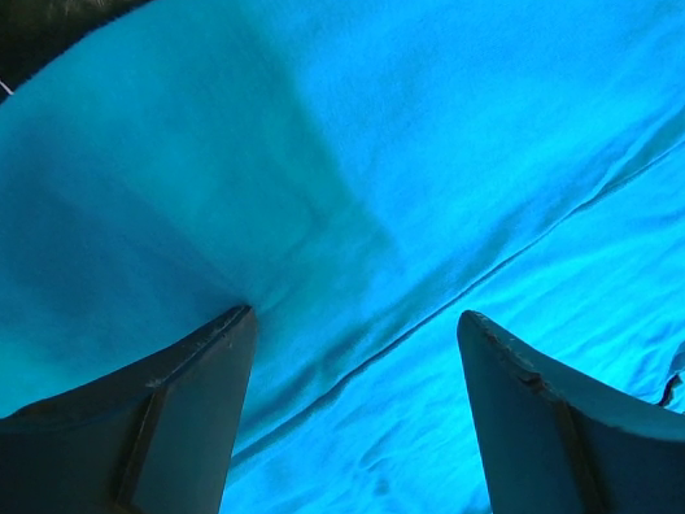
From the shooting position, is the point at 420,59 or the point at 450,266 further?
the point at 450,266

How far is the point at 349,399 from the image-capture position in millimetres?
190

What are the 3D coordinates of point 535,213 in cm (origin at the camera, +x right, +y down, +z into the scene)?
(6.9, -1.6, 17.8)

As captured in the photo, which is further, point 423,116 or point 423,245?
point 423,245

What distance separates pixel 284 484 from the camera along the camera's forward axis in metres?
0.20

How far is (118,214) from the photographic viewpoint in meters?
0.12

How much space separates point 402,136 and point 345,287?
5.0 cm

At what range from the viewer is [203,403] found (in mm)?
107

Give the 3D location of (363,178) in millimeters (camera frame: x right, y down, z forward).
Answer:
(6, -22, 142)

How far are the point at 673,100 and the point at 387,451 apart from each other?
0.584 ft

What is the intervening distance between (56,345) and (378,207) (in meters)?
0.09

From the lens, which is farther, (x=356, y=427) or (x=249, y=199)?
(x=356, y=427)

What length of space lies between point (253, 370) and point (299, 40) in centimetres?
10.0

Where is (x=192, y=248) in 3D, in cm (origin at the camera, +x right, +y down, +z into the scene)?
(-3.8, -0.2, 13.1)

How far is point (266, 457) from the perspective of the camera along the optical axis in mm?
187

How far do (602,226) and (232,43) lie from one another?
0.527 feet

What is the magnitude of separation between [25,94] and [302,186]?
64 mm

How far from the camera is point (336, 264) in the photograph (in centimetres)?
15.4

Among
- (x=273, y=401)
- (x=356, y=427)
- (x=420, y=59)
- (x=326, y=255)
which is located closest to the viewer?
(x=420, y=59)

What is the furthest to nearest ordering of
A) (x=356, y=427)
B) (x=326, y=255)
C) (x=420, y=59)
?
(x=356, y=427) → (x=326, y=255) → (x=420, y=59)

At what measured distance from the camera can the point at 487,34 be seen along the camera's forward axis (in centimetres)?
13.2

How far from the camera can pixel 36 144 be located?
105mm

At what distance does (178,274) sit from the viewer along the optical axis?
134mm
